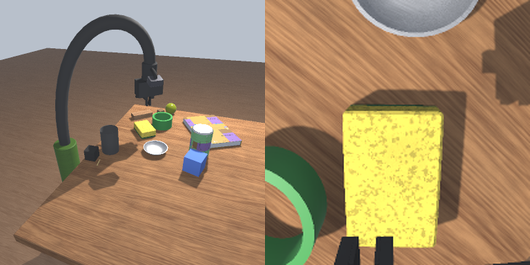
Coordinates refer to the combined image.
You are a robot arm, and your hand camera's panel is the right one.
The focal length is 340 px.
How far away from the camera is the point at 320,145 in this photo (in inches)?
10.07

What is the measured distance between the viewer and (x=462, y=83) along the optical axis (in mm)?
246

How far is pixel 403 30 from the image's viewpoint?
0.725ft

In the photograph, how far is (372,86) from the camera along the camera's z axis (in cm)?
24.6

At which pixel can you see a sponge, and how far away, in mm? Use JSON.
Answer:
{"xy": [392, 173], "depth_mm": 227}

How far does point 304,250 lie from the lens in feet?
0.732

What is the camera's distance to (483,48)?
0.240 m

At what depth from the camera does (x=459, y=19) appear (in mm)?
217

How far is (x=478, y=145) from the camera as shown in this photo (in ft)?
0.841
